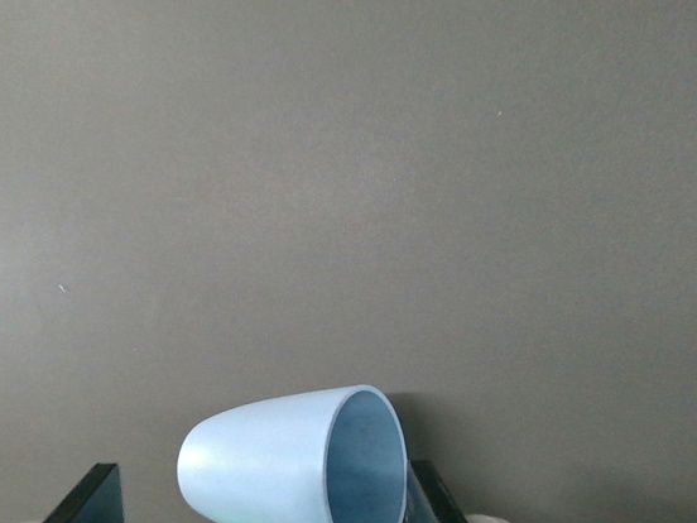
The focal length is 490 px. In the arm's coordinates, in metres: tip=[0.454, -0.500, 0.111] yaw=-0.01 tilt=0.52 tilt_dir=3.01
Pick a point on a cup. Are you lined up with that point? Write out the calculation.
Cup: at (299, 473)
Going straight down, the gripper lands at: (313, 463)
Offset right in the picture: about -0.007 m
Offset up in the picture: about -0.005 m
Picture right, in the arm's axes = (cos(yaw), sin(yaw)) = (cos(-0.01), sin(-0.01)) = (1.000, -0.010)
Picture up, in the arm's axes = (-sin(yaw), cos(yaw)) = (0.010, 1.000)
Move = offset right * picture right + offset up * picture up = -0.007 * (1.000, -0.010) + (-0.005) * (0.010, 1.000) = (-0.007, -0.005) m
Target = tip + move = (0.454, -0.500) + (-0.007, -0.005) = (0.447, -0.505) m
Length of the move = sqrt((-0.007)^2 + (-0.005)^2) = 0.009 m
Lined up (within 0.02 m)? 0.009 < 0.02, so yes
